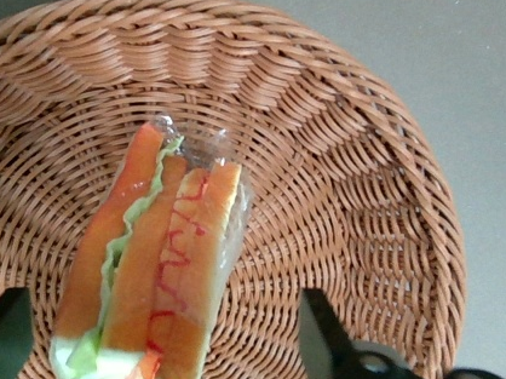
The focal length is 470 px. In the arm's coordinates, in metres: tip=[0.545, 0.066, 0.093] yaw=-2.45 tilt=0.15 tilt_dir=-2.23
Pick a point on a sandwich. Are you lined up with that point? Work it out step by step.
Sandwich: at (154, 275)
Going straight down, the gripper lands at: (169, 298)
Offset right in the picture: about -0.006 m
Offset up in the picture: about 0.014 m
Picture right, in the arm's axes = (cos(yaw), sin(yaw)) = (cos(-2.45), sin(-2.45)) = (-0.770, -0.638)
Picture up, in the arm's axes = (-sin(yaw), cos(yaw)) = (0.638, -0.770)
Move = offset right * picture right + offset up * picture up = -0.006 * (-0.770, -0.638) + 0.014 * (0.638, -0.770) = (0.014, -0.007) m
Goal = tip + move = (0.545, 0.066) + (0.014, -0.007) = (0.559, 0.059) m
Length of the move = sqrt(0.014^2 + (-0.007)^2) = 0.016 m
Lined up (within 0.02 m)? 0.016 < 0.02, so yes
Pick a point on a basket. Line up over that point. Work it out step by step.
Basket: at (334, 142)
Going straight down, the gripper lands at: (169, 298)
Offset right in the picture: about 0.087 m
Offset up in the picture: about 0.044 m
Picture right, in the arm's axes = (cos(yaw), sin(yaw)) = (cos(-2.45), sin(-2.45)) = (-0.770, -0.638)
Picture up, in the arm's axes = (-sin(yaw), cos(yaw)) = (0.638, -0.770)
Move = offset right * picture right + offset up * picture up = 0.087 * (-0.770, -0.638) + 0.044 * (0.638, -0.770) = (-0.039, -0.089) m
Goal = tip + move = (0.545, 0.066) + (-0.039, -0.089) = (0.506, -0.023) m
Length of the move = sqrt((-0.039)^2 + (-0.089)^2) = 0.097 m
Lined up before the move (within 0.02 m)? 0.097 >= 0.02, so no
